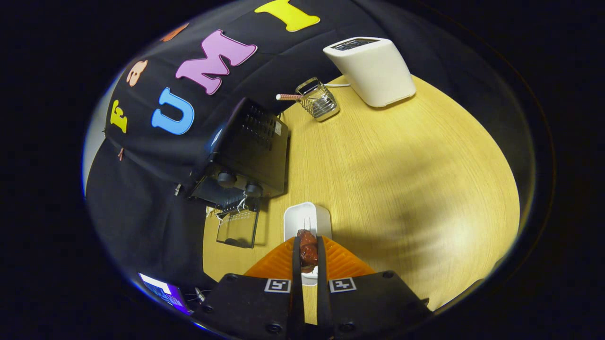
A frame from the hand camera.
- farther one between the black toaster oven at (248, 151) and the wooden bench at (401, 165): black toaster oven
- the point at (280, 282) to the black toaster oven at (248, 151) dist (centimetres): 28
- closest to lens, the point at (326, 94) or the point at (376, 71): point at (376, 71)
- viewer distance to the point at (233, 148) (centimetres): 26
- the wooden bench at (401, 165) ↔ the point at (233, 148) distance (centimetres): 30
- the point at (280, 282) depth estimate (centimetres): 6
